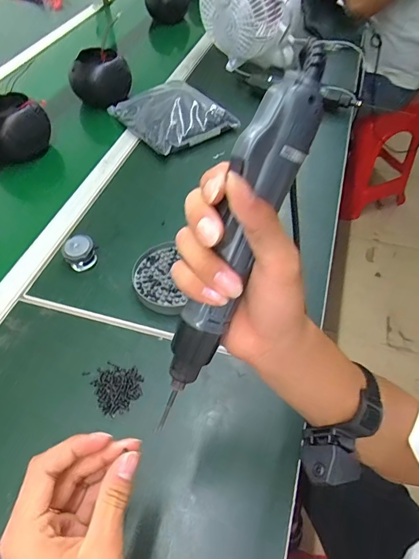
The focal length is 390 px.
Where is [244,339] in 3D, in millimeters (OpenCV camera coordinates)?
(24, 41, 269)

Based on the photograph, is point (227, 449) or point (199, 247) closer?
point (199, 247)

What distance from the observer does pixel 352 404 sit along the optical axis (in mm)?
326

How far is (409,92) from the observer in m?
1.335

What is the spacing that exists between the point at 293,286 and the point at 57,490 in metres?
0.210

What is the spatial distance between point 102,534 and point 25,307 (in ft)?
1.142

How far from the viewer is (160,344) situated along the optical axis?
48.2 centimetres

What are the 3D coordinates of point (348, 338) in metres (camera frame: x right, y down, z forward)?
(0.482, 0.203, 1.347)

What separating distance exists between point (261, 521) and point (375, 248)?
4.563 ft

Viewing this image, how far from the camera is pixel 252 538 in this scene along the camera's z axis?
0.366 m

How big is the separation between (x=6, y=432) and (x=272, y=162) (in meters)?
0.400

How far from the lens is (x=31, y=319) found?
1.676 feet

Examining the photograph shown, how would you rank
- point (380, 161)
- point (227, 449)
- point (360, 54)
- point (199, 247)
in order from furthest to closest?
1. point (380, 161)
2. point (360, 54)
3. point (227, 449)
4. point (199, 247)

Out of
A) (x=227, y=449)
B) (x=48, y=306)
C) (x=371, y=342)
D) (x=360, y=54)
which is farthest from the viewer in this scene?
(x=371, y=342)

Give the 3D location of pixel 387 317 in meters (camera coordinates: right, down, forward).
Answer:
(0.636, 0.135, 1.393)

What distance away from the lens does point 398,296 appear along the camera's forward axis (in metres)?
1.440

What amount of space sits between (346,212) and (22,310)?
1492 mm

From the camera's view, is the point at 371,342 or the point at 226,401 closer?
the point at 226,401

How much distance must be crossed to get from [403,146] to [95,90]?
1.236m

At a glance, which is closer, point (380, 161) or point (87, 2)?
point (87, 2)

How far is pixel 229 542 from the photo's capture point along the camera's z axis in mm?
360

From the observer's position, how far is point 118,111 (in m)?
0.817

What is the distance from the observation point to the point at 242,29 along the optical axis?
0.904 m
